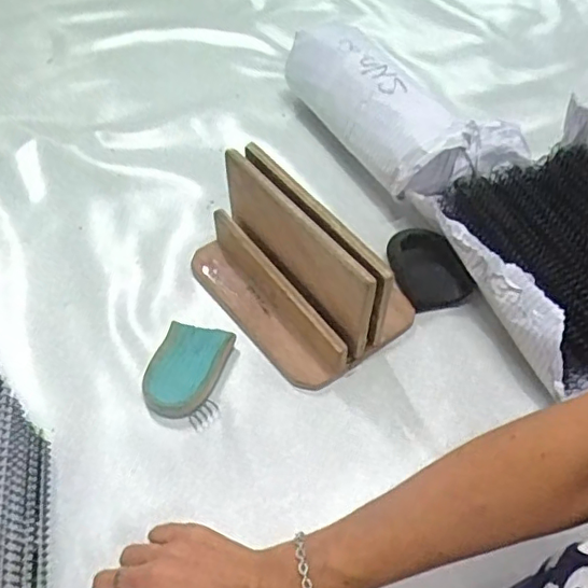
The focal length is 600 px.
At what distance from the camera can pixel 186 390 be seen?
514mm

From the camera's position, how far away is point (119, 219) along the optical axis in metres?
0.642

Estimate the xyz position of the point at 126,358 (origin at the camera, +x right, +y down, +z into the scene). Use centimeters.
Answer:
(-15.2, 5.8, 54.9)

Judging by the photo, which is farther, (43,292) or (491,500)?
(43,292)

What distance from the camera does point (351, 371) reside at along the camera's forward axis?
0.541 metres

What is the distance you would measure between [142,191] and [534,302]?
0.419 m

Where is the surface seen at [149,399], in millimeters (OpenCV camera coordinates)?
(-124, 90, 516)

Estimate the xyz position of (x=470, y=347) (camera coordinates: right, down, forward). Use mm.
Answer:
(162, 49, 557)

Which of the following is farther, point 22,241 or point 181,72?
point 181,72

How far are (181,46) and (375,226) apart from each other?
0.370m

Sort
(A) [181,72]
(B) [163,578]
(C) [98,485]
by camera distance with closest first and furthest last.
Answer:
(B) [163,578]
(C) [98,485]
(A) [181,72]

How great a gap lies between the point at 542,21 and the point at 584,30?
0.061m

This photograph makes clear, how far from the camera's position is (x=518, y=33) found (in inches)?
33.58

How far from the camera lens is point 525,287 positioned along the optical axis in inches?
20.04

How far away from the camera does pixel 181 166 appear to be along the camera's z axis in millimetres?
702

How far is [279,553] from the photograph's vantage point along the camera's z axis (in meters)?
0.403

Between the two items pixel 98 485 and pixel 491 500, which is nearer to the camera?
pixel 491 500

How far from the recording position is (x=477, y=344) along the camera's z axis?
558mm

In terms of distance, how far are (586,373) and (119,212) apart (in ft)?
1.578

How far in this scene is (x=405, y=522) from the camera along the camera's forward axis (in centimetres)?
35.9

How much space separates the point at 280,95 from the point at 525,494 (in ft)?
1.920

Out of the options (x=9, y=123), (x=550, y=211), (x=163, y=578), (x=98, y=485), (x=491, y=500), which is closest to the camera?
(x=491, y=500)

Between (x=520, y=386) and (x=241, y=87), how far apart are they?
1.639ft
